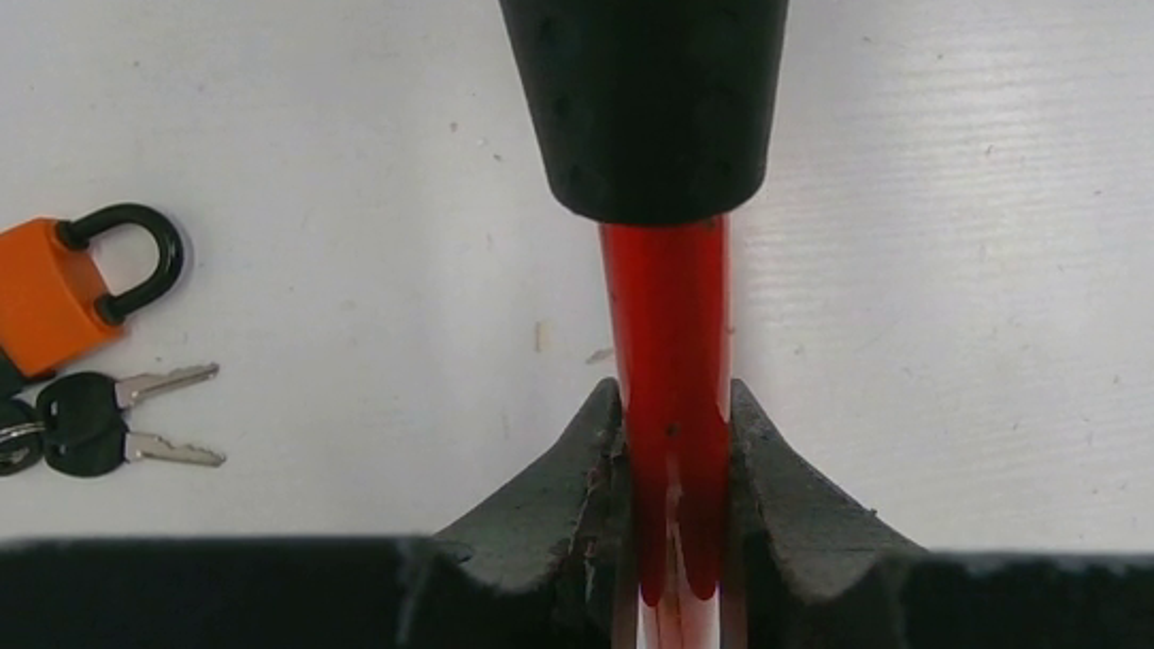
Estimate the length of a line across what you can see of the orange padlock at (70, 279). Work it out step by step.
Actual size ≈ 4.1 cm
Edges: (39, 220), (106, 344)
Apparent size = √((106 − 39)² + (344 − 220)²) = 141 px
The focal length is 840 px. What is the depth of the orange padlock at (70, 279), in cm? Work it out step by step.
Depth = focal length × actual size ÷ apparent size = 840 × 4.1 ÷ 141 = 24.4 cm
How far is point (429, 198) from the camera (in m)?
0.262
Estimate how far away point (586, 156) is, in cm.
7.5
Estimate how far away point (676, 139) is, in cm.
7.3
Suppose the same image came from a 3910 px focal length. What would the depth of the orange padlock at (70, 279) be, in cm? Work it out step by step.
Depth = focal length × actual size ÷ apparent size = 3910 × 4.1 ÷ 141 = 113.7 cm
